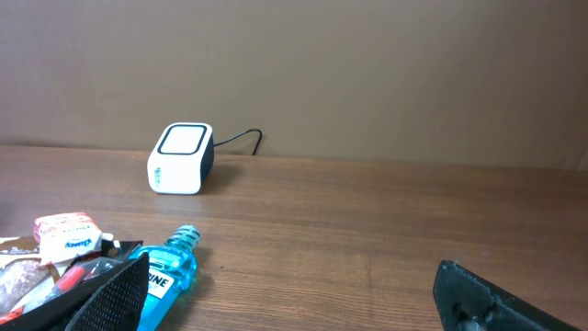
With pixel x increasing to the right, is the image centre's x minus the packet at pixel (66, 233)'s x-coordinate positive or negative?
Positive.

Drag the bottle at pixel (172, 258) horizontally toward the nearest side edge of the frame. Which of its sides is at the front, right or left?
Left.

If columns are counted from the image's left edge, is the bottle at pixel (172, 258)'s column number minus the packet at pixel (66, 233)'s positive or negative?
Positive.

